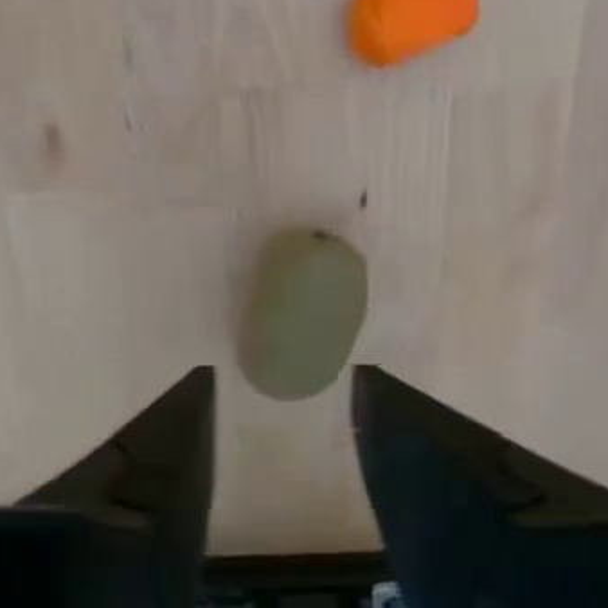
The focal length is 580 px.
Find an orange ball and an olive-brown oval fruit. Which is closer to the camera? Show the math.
Orange ball: at (412, 9), depth ≈ 18.8 cm
Olive-brown oval fruit: at (303, 313), depth ≈ 21.9 cm
Depths: 18.8 < 21.9
Answer: orange ball
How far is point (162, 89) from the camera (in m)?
0.231
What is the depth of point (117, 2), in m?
0.219
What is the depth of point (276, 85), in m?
0.229
